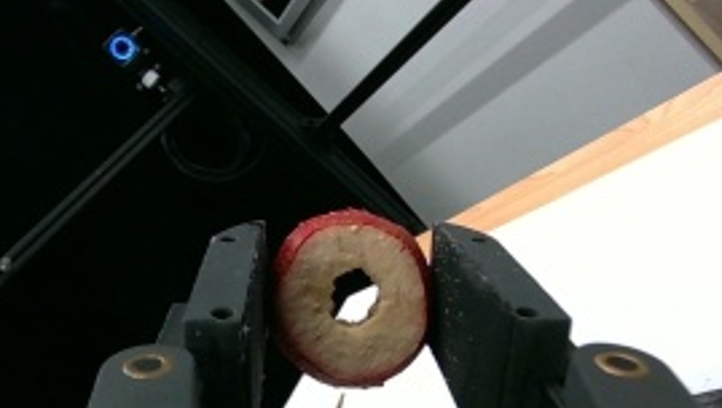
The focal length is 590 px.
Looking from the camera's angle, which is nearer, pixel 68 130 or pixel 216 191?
pixel 68 130

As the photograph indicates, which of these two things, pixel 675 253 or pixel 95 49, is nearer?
pixel 675 253

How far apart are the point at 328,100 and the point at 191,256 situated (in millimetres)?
626

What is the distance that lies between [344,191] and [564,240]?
114.4 cm

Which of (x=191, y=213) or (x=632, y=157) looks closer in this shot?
(x=632, y=157)

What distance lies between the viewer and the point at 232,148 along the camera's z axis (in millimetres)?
1483

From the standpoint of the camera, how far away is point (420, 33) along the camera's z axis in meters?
1.203

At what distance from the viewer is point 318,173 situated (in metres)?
1.476

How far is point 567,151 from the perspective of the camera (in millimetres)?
1492

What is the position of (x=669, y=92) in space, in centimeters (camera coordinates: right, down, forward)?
(66.2, -23.8, 134.7)

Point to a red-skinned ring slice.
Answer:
[318, 339]

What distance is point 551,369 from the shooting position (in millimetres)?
76

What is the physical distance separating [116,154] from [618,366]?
135.9 cm

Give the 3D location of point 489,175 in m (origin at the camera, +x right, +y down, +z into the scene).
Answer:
(0.337, -0.072, 1.602)

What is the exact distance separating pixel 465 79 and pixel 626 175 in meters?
1.166

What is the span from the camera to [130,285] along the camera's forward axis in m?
1.232

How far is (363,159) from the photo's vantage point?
1.571 meters

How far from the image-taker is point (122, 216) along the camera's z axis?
1.271 m
